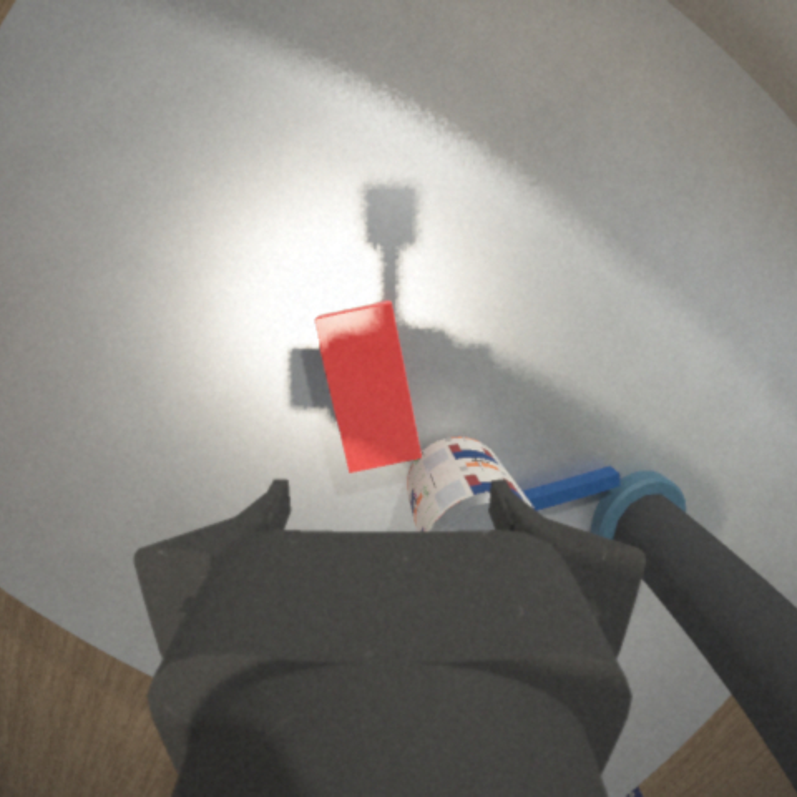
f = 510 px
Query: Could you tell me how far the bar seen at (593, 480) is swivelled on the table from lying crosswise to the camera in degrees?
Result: 12°
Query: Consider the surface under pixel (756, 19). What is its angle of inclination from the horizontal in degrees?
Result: 90°
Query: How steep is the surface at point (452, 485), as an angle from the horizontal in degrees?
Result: 90°
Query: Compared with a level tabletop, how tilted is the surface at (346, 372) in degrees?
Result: 0°
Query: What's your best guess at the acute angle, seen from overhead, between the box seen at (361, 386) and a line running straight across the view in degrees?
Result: 79°
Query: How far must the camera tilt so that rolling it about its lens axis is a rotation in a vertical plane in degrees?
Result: 75°
